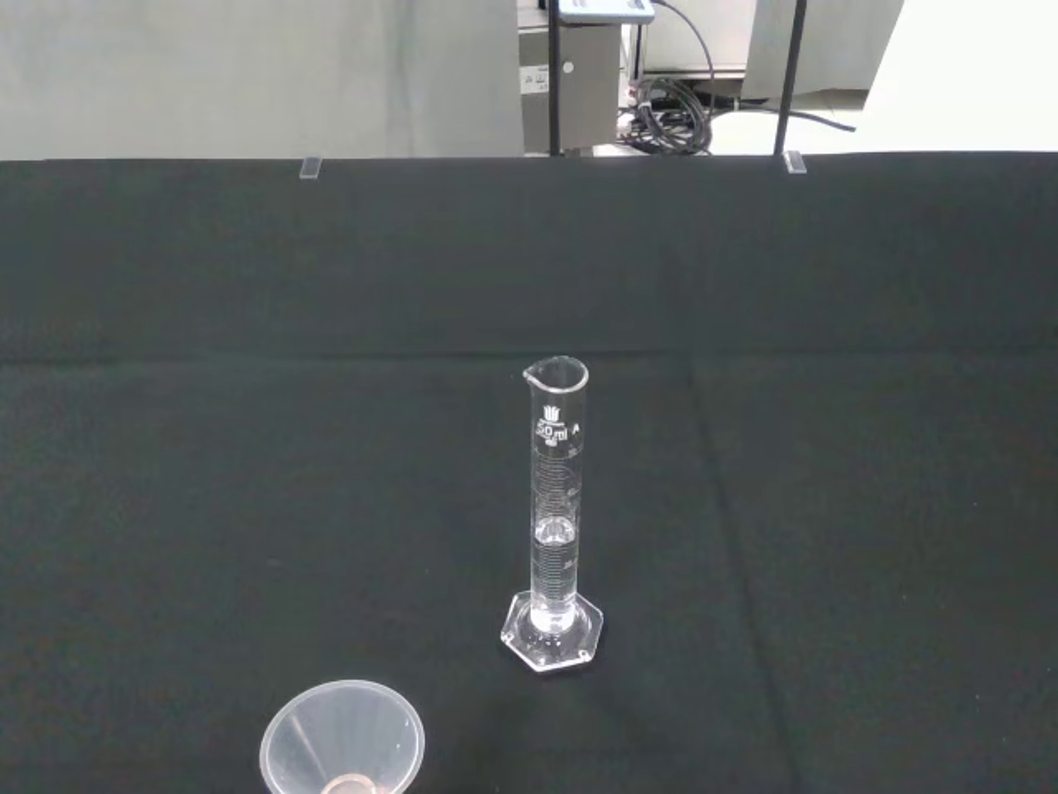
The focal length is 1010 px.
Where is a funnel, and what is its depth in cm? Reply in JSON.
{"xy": [347, 736], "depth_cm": 41.9}
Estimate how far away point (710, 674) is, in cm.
58.3
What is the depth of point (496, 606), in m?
0.616
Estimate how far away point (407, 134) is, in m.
2.001
